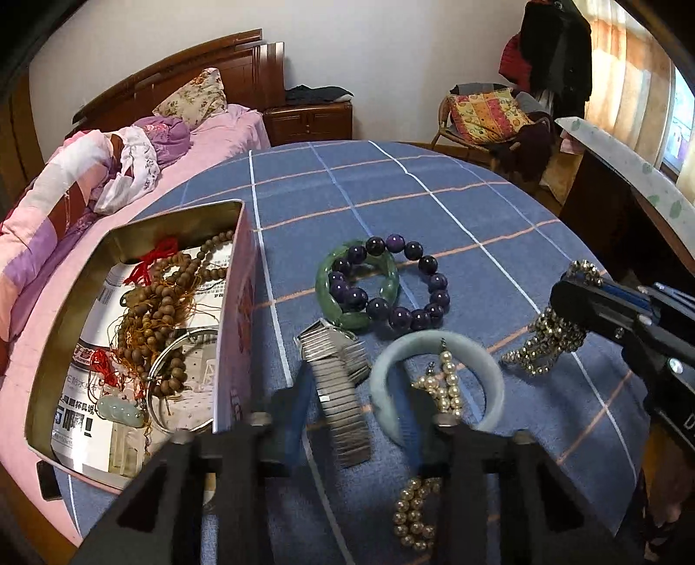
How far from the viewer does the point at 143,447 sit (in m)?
0.101

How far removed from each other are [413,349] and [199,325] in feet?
0.456

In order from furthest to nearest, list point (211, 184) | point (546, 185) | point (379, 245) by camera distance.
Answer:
point (546, 185), point (211, 184), point (379, 245)

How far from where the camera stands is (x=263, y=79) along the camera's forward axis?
45.89 inches

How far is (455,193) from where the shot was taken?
273 mm

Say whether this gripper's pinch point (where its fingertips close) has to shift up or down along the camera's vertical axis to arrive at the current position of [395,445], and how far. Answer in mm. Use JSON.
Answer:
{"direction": "down", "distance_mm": 40}

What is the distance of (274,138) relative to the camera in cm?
137.7

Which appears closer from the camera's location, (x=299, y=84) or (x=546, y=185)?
(x=299, y=84)

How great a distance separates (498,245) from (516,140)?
1.163 m

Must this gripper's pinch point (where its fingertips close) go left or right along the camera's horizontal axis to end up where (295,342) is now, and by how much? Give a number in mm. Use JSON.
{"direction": "left", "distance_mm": 33}

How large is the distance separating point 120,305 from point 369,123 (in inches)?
82.35

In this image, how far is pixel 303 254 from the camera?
0.695 ft

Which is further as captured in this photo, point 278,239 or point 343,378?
point 278,239

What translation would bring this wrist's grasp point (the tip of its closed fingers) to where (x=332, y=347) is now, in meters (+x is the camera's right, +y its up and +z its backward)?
(-0.009, 0.009, -0.012)

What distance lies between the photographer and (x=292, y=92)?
4.497 feet

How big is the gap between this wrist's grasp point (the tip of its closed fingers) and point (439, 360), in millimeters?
57

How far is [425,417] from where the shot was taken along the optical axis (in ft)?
0.265

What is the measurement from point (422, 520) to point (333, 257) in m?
0.167

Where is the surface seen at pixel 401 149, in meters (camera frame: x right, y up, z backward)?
(0.077, 0.225, -0.350)

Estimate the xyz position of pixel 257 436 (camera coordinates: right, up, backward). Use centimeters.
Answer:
(-2.8, -4.1, -7.1)

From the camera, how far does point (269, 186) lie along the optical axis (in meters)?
0.277

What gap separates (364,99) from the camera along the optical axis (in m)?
1.563

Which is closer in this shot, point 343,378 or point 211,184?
point 343,378

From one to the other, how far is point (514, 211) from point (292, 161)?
28.7 centimetres

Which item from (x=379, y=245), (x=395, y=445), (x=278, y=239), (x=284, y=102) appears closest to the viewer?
(x=395, y=445)

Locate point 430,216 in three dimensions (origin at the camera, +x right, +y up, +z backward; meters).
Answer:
(0.079, 0.082, -0.245)

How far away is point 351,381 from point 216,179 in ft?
1.026
